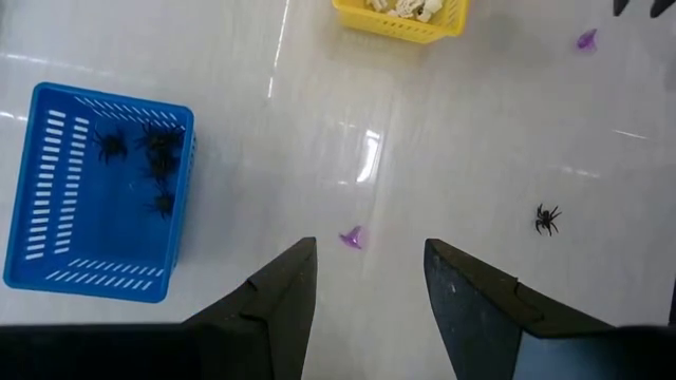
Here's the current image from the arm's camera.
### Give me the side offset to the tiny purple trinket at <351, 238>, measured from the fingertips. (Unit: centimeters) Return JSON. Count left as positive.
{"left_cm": 0.1}

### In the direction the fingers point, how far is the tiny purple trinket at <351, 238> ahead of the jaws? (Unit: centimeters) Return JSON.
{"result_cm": 20.5}

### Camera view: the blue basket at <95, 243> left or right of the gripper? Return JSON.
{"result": "left"}

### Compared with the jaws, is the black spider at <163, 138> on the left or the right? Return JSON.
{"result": "left"}

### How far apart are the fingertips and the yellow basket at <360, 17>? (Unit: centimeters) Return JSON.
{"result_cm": 25.2}

